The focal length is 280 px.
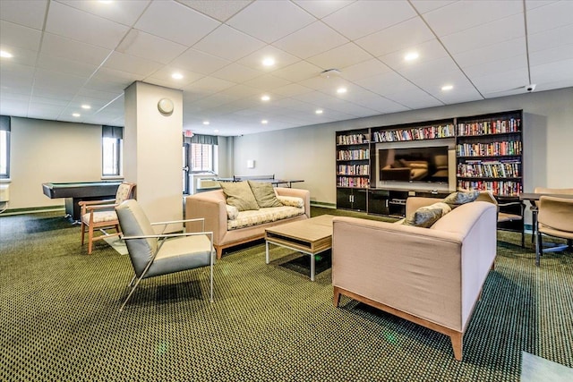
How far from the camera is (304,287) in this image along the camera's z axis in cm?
262

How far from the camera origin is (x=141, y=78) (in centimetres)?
382

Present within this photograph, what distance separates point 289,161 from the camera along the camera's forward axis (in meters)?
8.71

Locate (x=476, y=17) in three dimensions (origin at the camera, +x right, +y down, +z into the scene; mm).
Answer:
(1604, -1464, 2326)

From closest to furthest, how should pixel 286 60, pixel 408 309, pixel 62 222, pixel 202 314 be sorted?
pixel 408 309, pixel 202 314, pixel 286 60, pixel 62 222

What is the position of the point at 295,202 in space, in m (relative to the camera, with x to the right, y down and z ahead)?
(0.14, 0.19, 4.55)

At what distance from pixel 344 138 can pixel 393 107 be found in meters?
1.59

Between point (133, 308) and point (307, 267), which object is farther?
point (307, 267)

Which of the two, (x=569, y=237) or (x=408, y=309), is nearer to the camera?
(x=408, y=309)

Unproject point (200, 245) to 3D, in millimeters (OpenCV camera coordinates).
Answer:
(-764, 488, 2465)

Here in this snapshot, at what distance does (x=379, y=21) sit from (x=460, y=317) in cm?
233

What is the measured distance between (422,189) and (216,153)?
733 centimetres

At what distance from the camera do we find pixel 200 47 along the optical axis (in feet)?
9.45

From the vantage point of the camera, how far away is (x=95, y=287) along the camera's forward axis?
2.61 m

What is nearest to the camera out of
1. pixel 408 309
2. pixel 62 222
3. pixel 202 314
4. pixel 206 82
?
pixel 408 309

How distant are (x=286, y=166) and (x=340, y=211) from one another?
2.61 meters

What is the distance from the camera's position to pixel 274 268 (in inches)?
122

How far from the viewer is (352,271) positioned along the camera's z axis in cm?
204

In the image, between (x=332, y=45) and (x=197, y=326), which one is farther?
(x=332, y=45)

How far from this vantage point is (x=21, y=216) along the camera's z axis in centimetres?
640

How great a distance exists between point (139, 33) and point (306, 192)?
311cm

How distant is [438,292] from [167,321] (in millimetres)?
1850

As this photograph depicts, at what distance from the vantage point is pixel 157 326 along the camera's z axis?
6.47ft
